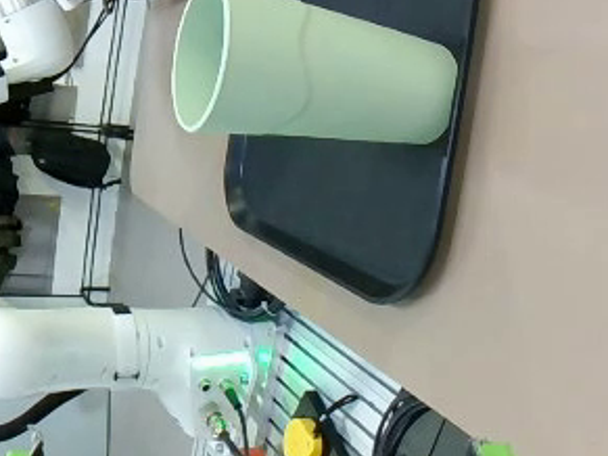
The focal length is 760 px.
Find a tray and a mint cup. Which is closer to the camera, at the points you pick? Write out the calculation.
Tray: at (352, 208), depth ≈ 55.6 cm
Mint cup: at (268, 61), depth ≈ 38.3 cm
Depths: 38.3 < 55.6
Closer to the camera: mint cup
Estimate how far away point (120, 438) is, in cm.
394.4
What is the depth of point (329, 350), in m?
0.857
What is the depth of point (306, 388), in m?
0.898
